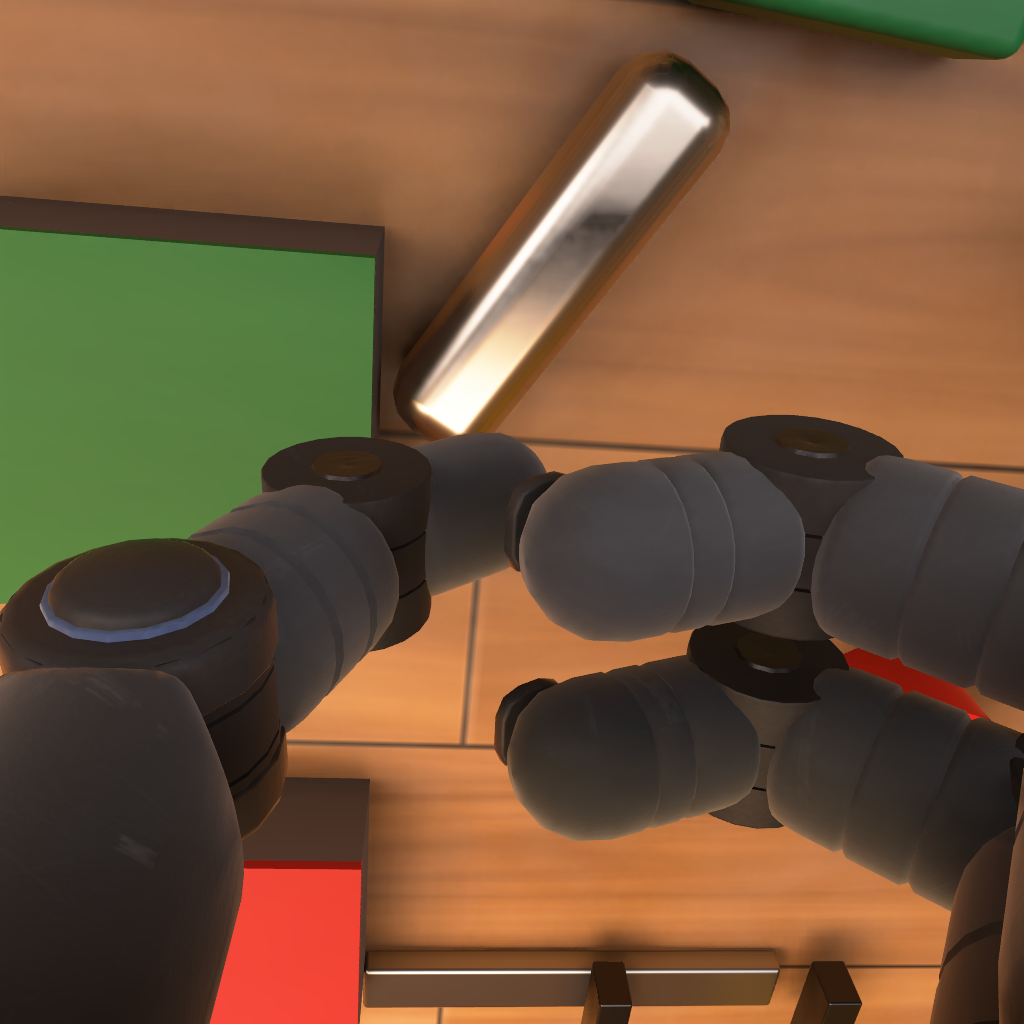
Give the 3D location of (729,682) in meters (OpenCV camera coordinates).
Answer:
(0.028, 0.022, 0.116)

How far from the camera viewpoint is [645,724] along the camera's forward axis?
0.111m

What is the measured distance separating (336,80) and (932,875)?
19.7 centimetres

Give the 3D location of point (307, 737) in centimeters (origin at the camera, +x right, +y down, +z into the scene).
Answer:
(-6.6, 7.3, 29.6)

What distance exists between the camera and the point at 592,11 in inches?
8.15

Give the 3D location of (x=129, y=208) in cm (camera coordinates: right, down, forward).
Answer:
(-9.1, -7.2, 21.6)

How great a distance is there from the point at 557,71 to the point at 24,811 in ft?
0.647

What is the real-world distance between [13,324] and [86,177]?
0.046 m

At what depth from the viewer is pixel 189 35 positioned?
0.668 ft

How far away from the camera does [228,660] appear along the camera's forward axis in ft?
0.294

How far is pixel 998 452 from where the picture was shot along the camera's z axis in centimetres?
26.6

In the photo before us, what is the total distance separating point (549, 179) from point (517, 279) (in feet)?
0.075

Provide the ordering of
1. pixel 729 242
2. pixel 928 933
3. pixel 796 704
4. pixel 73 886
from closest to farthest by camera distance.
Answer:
pixel 73 886, pixel 796 704, pixel 729 242, pixel 928 933

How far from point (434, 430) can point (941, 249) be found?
5.53 inches

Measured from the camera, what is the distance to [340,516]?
118 millimetres

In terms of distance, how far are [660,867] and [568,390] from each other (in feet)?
0.621

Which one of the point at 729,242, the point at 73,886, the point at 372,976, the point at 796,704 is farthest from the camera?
the point at 372,976

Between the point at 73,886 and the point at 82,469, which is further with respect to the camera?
the point at 82,469

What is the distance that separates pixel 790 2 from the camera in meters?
0.186

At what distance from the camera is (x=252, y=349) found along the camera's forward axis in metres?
0.198

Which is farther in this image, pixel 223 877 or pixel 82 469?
pixel 82 469

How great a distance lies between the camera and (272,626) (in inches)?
3.85

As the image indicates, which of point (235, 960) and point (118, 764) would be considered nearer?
point (118, 764)
